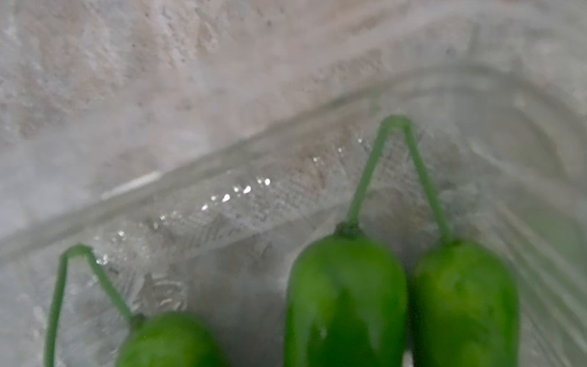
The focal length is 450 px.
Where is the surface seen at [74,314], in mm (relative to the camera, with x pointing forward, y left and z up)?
(131, 56, -31)

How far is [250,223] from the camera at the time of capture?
11.1cm

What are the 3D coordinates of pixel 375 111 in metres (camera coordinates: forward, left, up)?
(0.097, -0.018, 0.015)

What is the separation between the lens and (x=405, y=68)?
93 mm

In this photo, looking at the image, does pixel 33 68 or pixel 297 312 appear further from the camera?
pixel 33 68

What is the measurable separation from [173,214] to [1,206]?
0.047 m

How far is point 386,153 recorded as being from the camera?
3.88 inches

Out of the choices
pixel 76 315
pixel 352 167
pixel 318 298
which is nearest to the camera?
pixel 318 298

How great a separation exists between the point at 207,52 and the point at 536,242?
0.084 m

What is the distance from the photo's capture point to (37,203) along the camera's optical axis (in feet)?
0.411

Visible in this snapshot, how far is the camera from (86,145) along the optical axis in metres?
0.118

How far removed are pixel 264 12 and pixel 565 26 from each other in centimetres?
6.4

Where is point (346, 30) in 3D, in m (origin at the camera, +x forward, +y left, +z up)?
(0.094, -0.012, 0.031)

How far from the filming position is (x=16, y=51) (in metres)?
0.116

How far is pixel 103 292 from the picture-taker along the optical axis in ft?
0.416

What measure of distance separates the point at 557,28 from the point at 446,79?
0.024 meters

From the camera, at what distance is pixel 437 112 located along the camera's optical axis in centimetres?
9.3

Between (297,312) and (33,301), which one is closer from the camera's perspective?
(297,312)

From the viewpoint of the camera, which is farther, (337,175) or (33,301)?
(33,301)

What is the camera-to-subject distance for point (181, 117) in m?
0.109

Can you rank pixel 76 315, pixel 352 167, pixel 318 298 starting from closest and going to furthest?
pixel 318 298, pixel 352 167, pixel 76 315

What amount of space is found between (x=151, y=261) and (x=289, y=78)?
0.056m

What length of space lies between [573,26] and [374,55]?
4.1 cm
